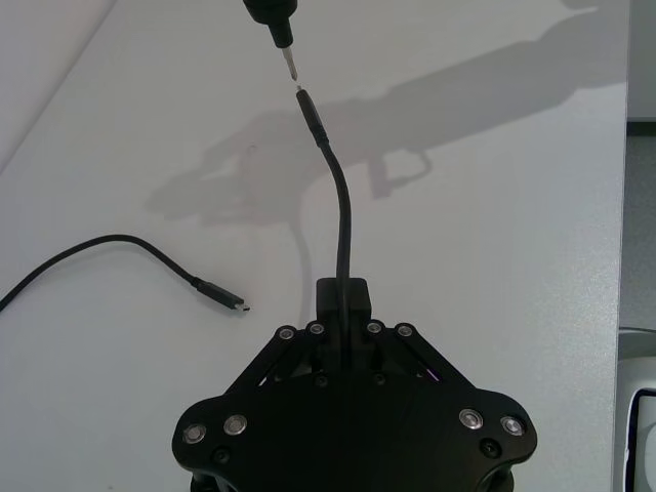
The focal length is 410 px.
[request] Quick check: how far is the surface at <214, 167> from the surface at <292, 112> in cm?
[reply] Approximately 7.7 cm.
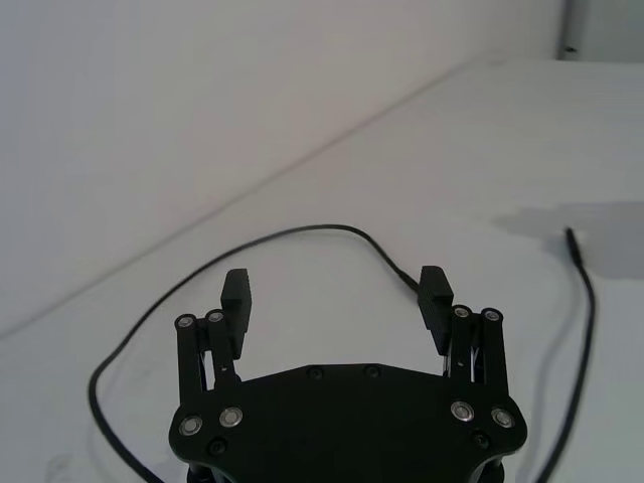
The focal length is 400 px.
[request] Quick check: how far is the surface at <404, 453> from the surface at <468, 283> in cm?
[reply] Approximately 24.6 cm.
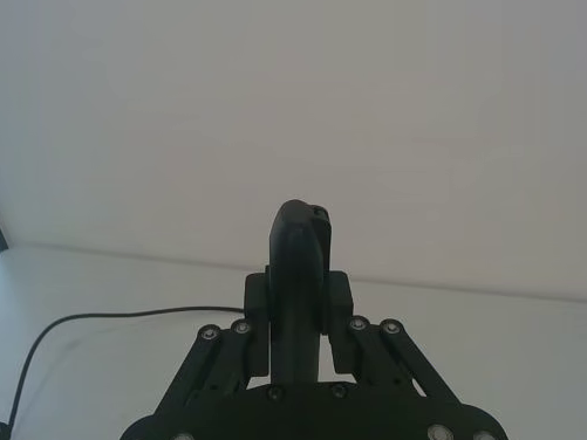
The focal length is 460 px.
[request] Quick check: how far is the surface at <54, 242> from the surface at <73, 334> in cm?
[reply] Approximately 32.5 cm.
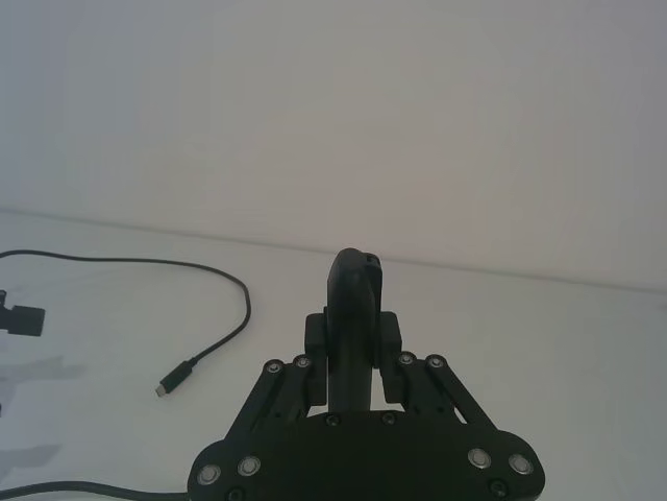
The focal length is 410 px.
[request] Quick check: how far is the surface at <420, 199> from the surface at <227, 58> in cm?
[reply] Approximately 29.4 cm.
